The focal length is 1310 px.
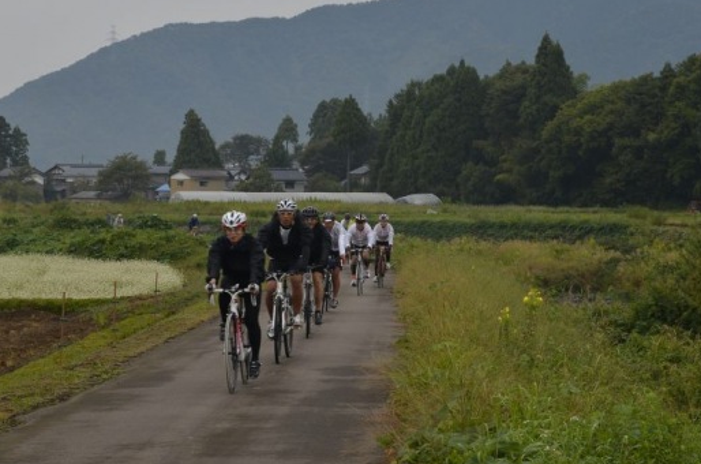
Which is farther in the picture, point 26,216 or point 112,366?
point 26,216

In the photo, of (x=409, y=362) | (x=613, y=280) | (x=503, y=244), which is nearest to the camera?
(x=409, y=362)

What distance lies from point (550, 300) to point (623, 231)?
100 feet

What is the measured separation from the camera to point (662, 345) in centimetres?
2338

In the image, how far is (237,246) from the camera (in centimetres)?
1529

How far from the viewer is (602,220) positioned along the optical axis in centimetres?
6608

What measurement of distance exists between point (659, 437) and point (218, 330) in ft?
47.2

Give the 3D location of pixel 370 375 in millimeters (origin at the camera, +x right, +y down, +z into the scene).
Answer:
(244, 1762, 16078)

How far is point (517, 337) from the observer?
17014 mm

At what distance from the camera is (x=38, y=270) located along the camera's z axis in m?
40.3

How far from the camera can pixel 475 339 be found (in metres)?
16.1

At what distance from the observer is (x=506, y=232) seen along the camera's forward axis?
227 feet

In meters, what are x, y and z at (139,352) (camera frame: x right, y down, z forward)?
(-3.10, 1.78, 19.49)

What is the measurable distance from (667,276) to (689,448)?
1893 centimetres

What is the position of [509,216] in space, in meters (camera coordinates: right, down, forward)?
(8.82, -0.87, 72.31)

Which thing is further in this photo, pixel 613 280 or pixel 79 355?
pixel 613 280

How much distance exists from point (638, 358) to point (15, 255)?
102ft

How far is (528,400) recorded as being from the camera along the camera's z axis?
10530 millimetres

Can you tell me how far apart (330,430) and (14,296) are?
73.9 ft

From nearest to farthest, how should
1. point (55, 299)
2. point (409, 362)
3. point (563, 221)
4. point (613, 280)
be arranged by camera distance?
point (409, 362), point (55, 299), point (613, 280), point (563, 221)

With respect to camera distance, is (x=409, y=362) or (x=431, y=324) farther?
(x=431, y=324)

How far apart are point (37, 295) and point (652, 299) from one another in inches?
608

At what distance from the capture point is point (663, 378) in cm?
1960
